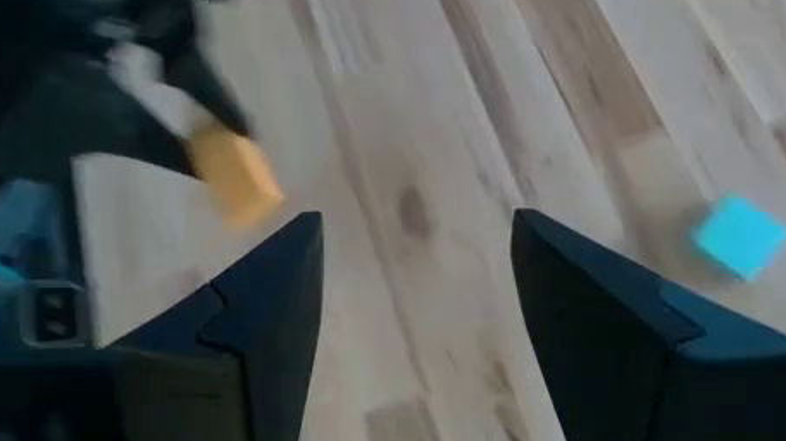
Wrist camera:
Imagine looking back at the camera from the far side of the scene. Would the small teal block at (742, 236) be on your right or left compared to the orange block at (228, 159)?
=> left
Reading the picture like a line of English text, which of the small teal block at (742, 236) or the orange block at (228, 159) would you reach first?
=> the orange block
If the robot collected items in top-down order as shown in the photo, which of the orange block at (228, 159) or the small teal block at (742, 236) would be collected later?
=> the small teal block
Suppose the wrist-camera picture is spun 180 degrees. Of the small teal block at (742, 236) or the orange block at (228, 159), which ends up closer to the image's bottom?
=> the orange block
